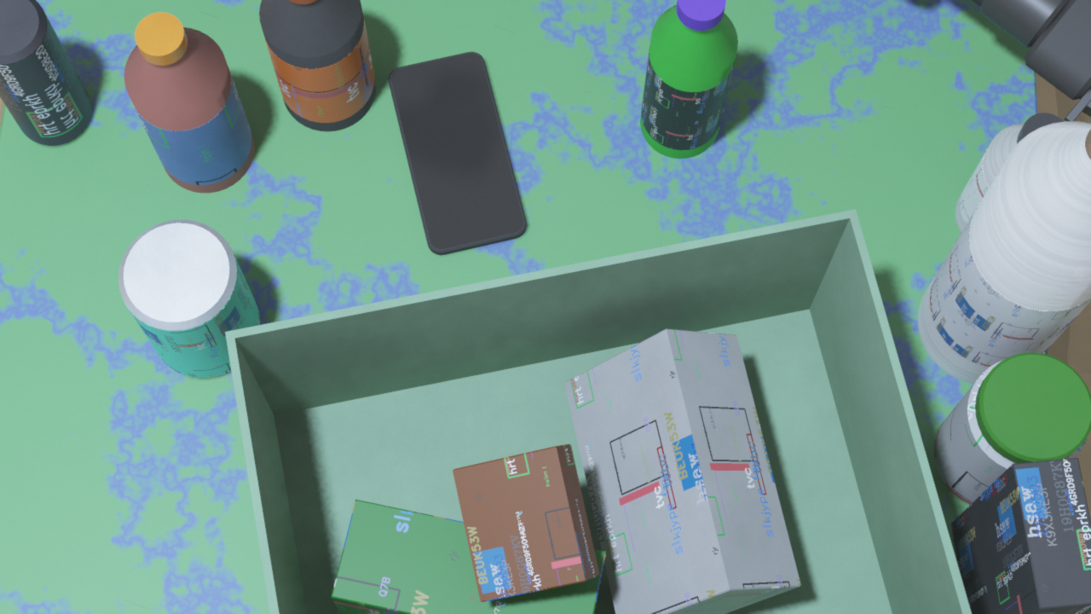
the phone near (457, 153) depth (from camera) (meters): 1.26
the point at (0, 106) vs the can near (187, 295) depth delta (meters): 1.05
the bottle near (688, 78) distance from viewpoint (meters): 1.15
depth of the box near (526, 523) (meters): 1.04
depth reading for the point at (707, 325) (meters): 1.22
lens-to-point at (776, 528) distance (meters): 1.10
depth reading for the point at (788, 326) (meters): 1.23
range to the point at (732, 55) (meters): 1.15
